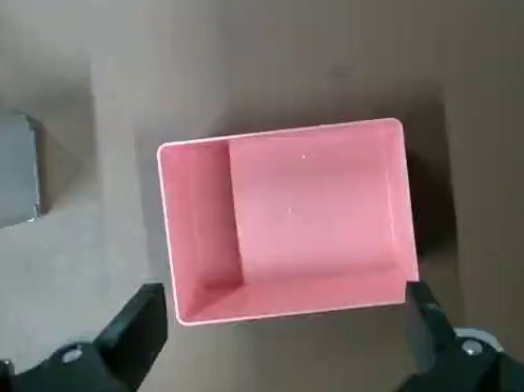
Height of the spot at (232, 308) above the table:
7.2 cm.
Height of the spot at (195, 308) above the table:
6.9 cm.
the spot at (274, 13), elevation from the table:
0.0 cm.
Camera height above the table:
62.0 cm.
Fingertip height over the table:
46.5 cm.
